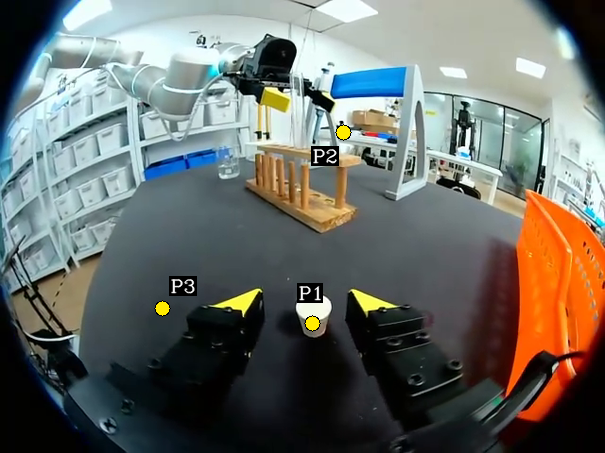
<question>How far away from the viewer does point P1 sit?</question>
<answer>106 mm.</answer>
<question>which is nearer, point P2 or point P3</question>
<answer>Point P3.</answer>
